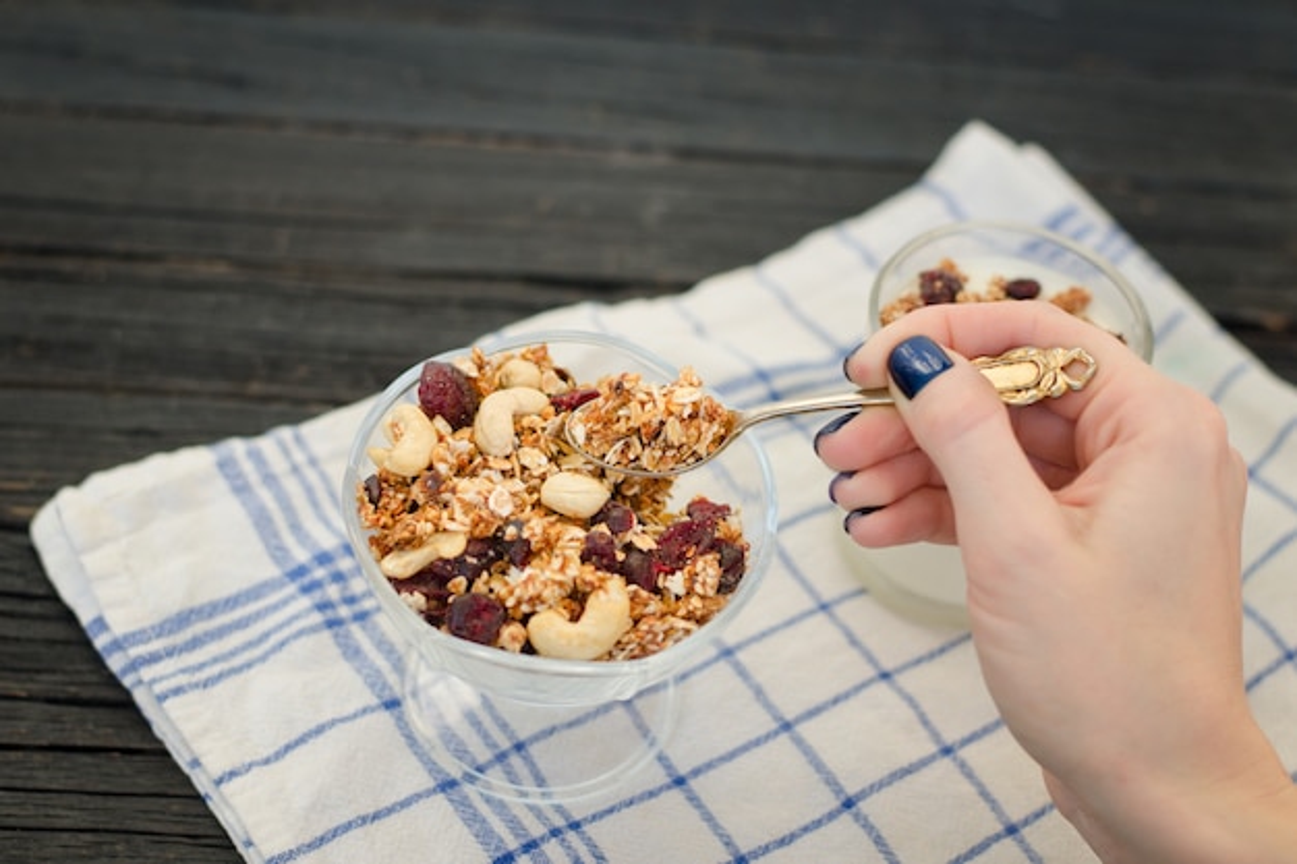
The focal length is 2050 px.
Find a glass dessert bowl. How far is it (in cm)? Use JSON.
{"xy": [545, 564], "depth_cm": 48.0}
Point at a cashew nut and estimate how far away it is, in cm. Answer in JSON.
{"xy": [585, 628], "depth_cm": 46.6}
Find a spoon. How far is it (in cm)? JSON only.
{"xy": [688, 456], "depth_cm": 50.6}
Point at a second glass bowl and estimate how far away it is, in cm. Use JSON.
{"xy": [981, 260], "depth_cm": 59.7}
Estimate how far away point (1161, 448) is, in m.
0.46
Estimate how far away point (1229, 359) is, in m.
0.65
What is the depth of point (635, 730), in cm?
53.8
